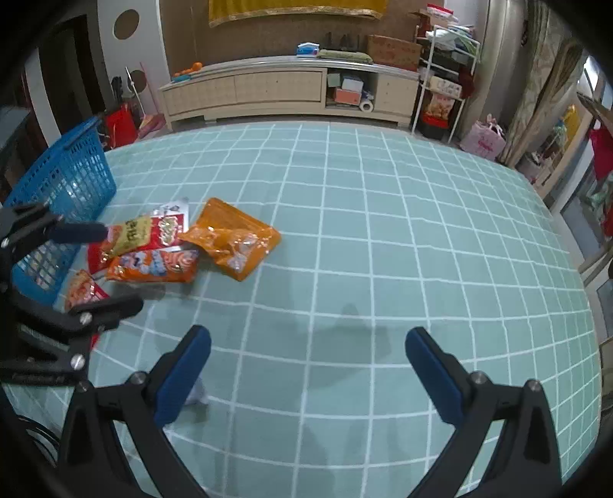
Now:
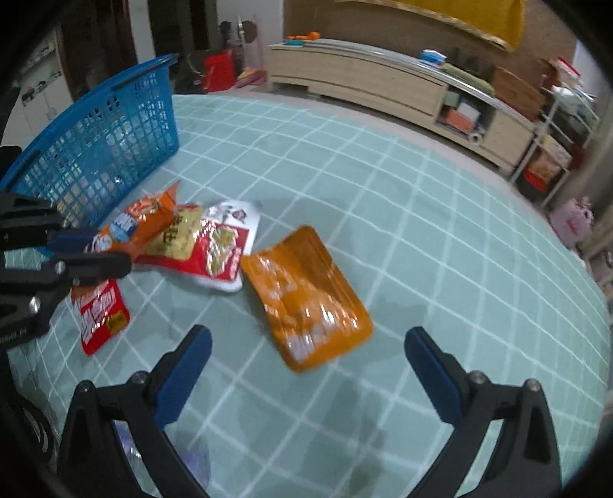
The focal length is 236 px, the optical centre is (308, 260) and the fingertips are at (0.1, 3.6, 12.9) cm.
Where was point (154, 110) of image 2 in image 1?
[93, 162]
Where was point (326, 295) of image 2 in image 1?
[241, 230]
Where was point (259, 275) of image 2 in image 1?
[194, 239]
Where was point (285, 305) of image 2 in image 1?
[216, 245]
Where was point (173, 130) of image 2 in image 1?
[110, 176]
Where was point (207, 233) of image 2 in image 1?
[156, 224]
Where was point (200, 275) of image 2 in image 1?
[159, 248]
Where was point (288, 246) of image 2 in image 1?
[204, 216]
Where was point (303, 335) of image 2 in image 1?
[235, 254]
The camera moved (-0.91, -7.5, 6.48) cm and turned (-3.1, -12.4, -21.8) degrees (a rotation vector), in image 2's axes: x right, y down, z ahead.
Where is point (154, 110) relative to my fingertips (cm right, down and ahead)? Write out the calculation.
Match in image 1: (93, 162)
Lens distortion: too large to triangulate
Depth by eye: about 16.3 cm
Right of the camera: about -15.5 cm
Down from the camera: about -15.1 cm
From the fingertips = (right, down, depth) - fingertips = (-15.5, -15.1, 16.3) - (0.1, 3.6, 12.9) = (-15.6, -18.7, 3.4) cm
Would the fingertips close on that exact spot? no
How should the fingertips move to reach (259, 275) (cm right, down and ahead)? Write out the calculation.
Match in image 1: (194, 239)
Lens distortion: too large to triangulate
Depth by eye: about 14.8 cm
Right of the camera = (x - centre x) * depth / focal length = (259 - 308) * 14.8 / 236 = -3.1 cm
Down from the camera = (y - centre y) * depth / focal length = (275 - 260) * 14.8 / 236 = 0.9 cm
From the fingertips = (right, down, depth) - fingertips = (-3.1, 0.9, 14.8) - (0.1, 3.6, 12.9) = (-3.2, -2.7, 1.9) cm
Would the fingertips close on that exact spot? no
